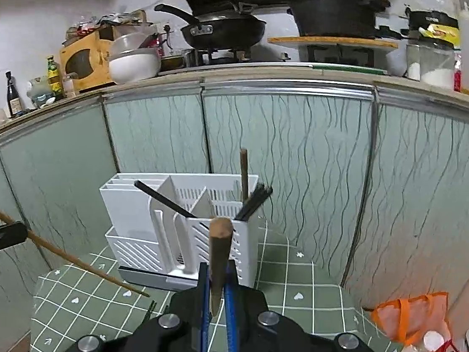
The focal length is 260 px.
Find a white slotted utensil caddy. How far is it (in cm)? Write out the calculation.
Location: (152, 238)
Endpoints: (169, 276), (171, 173)
Size in the image = √((171 - 169)² + (276 - 173)²) = 103 px
Real size ≈ 16.5 cm
Depth = focal length × real size / size in the image = 260 × 16.5 / 103 = 41.7 cm
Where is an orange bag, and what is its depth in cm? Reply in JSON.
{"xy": [404, 320], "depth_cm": 45.6}
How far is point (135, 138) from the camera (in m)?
0.88
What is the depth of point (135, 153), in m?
0.92
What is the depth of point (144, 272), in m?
0.43
